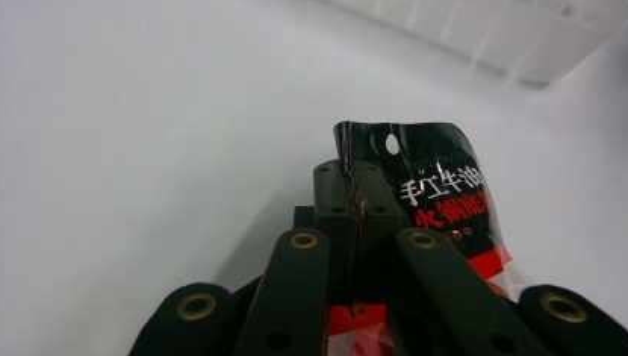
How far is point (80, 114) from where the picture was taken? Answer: Roughly 18.5 cm.
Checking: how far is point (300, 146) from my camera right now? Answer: Roughly 18.4 cm.
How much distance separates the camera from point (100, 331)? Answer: Depth: 13.2 cm.
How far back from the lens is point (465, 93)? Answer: It's about 21.2 cm away.
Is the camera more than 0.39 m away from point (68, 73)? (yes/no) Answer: No
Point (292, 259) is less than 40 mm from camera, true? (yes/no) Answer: No
